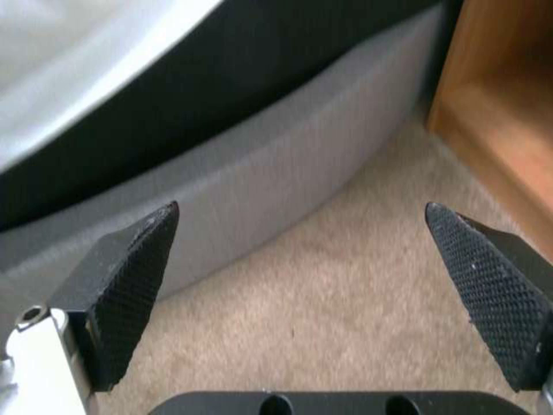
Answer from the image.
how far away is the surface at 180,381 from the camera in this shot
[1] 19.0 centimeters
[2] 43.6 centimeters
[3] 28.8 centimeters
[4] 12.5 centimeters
2
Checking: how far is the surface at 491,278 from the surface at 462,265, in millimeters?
12 millimeters
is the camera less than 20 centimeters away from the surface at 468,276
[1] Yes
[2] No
1
